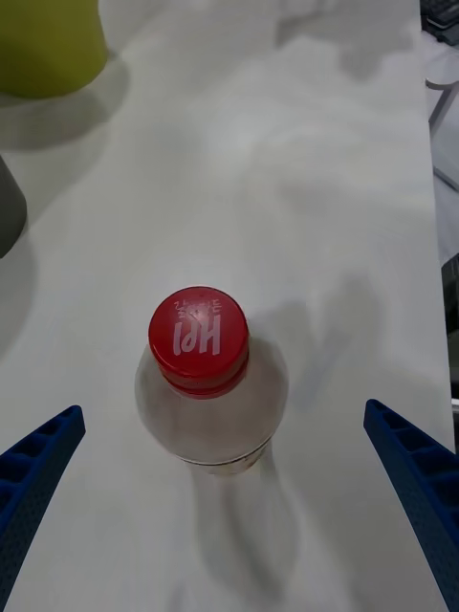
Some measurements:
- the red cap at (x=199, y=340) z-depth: 11.0 centimeters
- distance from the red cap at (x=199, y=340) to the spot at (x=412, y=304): 29.2 centimeters
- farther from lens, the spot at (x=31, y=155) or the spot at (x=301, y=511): The spot at (x=31, y=155)
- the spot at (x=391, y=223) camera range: 38.2 centimeters
